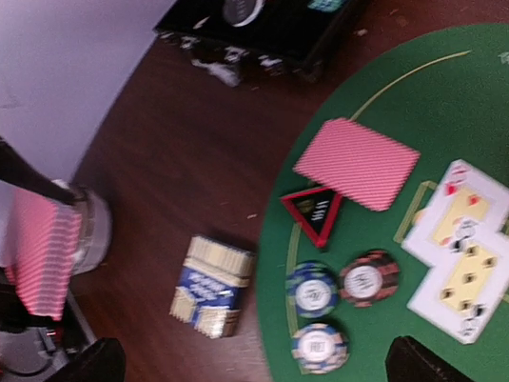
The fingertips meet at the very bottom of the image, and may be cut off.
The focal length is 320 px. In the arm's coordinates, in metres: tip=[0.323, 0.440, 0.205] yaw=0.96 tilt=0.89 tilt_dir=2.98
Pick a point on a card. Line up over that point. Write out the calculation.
Card: pixel (460, 291)
Going straight down, the gripper lands at: (363, 323)
Offset right in the image: about 0.084 m
Offset up in the image: about 0.015 m
Image right, in the arm's axes = (cos(yaw), sin(yaw)) = (cos(0.96), sin(0.96)) = (0.574, 0.819)
Image up, in the arm's axes = (-sin(yaw), cos(yaw)) = (-0.819, 0.574)
Move = offset right * image right + offset up * image up = 0.084 * (0.574, 0.819) + 0.015 * (-0.819, 0.574) = (0.036, 0.077) m
Target = tip + move = (0.323, 0.440) + (0.036, 0.077) = (0.359, 0.517) m
Length of the move = sqrt(0.036^2 + 0.077^2) = 0.085 m
Lined up to begin with (within 0.02 m)? 0.085 >= 0.02, so no
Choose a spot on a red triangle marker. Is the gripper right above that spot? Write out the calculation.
Red triangle marker: pixel (313, 207)
Going straight down, the gripper lands at: (363, 323)
Offset right in the image: about -0.033 m
Offset up in the image: about 0.104 m
Image right, in the arm's axes = (cos(yaw), sin(yaw)) = (cos(0.96), sin(0.96)) = (0.574, 0.819)
Image up, in the arm's axes = (-sin(yaw), cos(yaw)) = (-0.819, 0.574)
Move = offset right * image right + offset up * image up = -0.033 * (0.574, 0.819) + 0.104 * (-0.819, 0.574) = (-0.104, 0.033) m
Target = tip + move = (0.323, 0.440) + (-0.104, 0.033) = (0.219, 0.473) m
Length of the move = sqrt((-0.104)^2 + 0.033^2) = 0.109 m
Lined up (within 0.02 m)? 0.109 >= 0.02, so no
